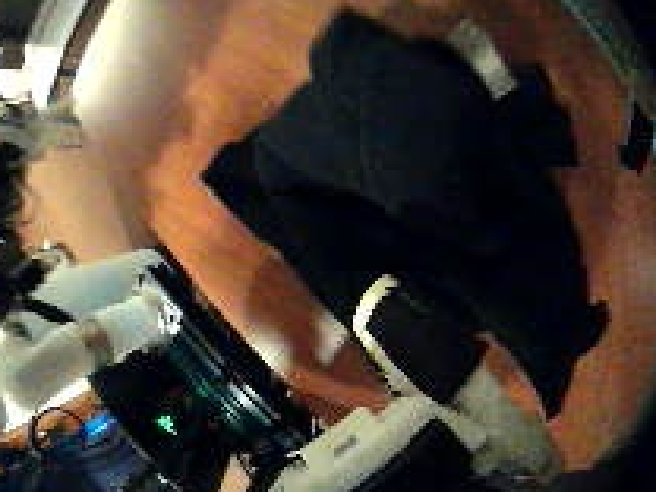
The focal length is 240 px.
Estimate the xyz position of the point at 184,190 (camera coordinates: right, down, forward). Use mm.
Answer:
(-171, -69, 250)

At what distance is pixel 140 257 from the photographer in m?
0.989

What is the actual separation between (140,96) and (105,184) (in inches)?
67.89

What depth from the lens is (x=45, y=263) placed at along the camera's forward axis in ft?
0.379

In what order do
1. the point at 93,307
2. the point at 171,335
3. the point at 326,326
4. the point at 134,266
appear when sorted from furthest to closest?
the point at 134,266, the point at 93,307, the point at 171,335, the point at 326,326

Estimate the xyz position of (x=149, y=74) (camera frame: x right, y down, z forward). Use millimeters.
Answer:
(-235, -256, 227)

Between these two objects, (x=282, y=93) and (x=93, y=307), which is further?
(x=93, y=307)

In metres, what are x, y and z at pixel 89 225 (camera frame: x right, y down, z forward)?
(-2.044, -0.178, 1.393)

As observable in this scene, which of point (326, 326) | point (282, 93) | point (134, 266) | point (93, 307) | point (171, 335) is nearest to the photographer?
point (282, 93)

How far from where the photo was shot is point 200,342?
14.48 inches

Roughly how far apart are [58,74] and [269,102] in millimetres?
873

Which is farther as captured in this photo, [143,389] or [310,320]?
[143,389]

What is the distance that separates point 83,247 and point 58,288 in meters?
1.627

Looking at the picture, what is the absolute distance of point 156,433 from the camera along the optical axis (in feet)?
1.015

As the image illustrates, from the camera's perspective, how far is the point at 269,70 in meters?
0.201

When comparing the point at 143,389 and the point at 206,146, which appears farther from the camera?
the point at 143,389

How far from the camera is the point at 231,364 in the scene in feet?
1.186

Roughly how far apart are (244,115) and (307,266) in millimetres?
167

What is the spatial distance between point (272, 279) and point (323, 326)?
2.83 inches

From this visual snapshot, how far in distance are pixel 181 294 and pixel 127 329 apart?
0.119 metres

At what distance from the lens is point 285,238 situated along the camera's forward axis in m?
0.215

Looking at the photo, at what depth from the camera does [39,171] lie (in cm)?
163.3

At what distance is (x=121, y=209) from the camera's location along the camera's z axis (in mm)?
1232
